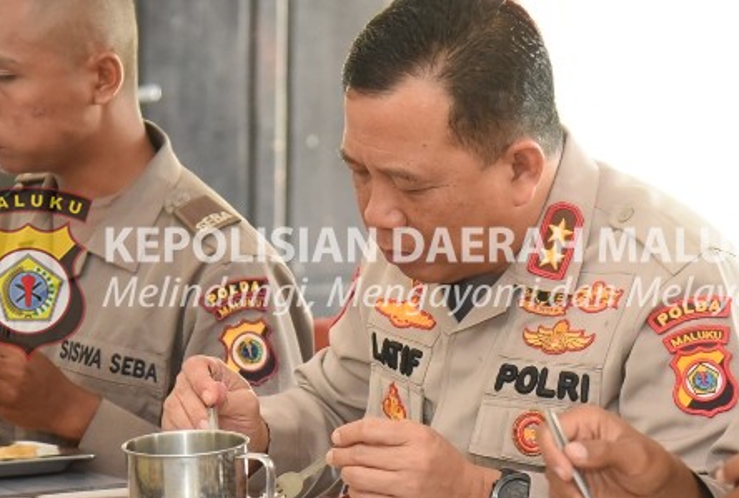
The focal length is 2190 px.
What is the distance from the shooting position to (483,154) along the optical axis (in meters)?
3.00

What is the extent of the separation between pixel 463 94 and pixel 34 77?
1.07 m

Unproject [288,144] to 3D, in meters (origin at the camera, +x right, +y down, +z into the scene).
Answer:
(-0.24, -0.32, 6.65)

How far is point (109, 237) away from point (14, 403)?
1.48ft

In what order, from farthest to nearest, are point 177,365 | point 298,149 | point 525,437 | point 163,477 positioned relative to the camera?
point 298,149, point 177,365, point 525,437, point 163,477

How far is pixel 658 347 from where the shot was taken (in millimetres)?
2930

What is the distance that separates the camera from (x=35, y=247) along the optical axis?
12.3ft

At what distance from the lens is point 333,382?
336 centimetres

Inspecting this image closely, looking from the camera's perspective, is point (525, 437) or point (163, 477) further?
point (525, 437)

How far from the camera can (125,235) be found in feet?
12.3

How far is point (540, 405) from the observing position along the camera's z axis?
9.83ft

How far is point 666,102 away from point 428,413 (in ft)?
22.4

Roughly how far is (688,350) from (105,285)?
1204mm

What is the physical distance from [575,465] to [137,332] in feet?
4.46

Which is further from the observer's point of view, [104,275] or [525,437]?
[104,275]

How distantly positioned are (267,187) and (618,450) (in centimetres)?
418

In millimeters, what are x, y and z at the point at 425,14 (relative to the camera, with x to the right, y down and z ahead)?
(77, -326, 3050)

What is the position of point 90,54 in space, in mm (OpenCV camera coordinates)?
(-484, -338, 3819)

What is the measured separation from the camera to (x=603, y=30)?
10.0 m

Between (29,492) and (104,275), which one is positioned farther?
(104,275)

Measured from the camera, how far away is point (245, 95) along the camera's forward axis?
6609 millimetres

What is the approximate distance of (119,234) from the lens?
12.4ft

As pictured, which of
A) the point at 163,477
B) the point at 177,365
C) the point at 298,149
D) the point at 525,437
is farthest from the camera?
the point at 298,149
